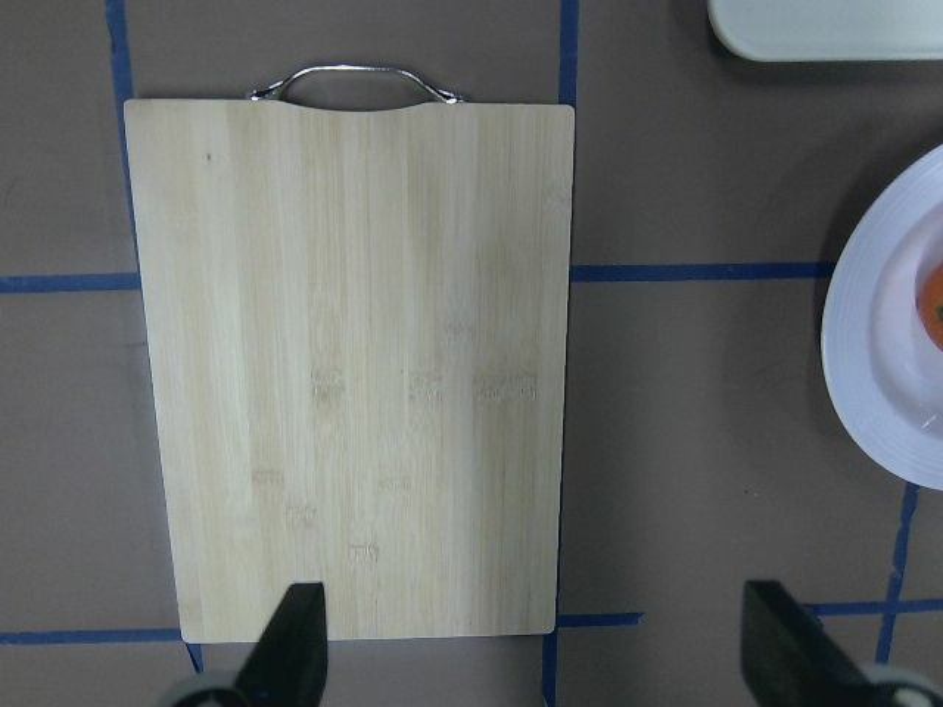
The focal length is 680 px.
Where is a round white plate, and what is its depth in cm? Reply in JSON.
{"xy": [881, 361], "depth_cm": 40.6}
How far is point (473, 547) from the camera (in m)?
0.433
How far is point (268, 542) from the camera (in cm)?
42.3
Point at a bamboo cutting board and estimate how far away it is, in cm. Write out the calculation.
Location: (355, 279)
Endpoints: (349, 112), (349, 638)
Size in the image = 638 - 112 = 526 px
Real size ≈ 32.4 cm
Depth = focal length × real size / size in the image = 680 × 32.4 / 526 = 41.9 cm
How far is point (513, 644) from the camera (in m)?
0.465
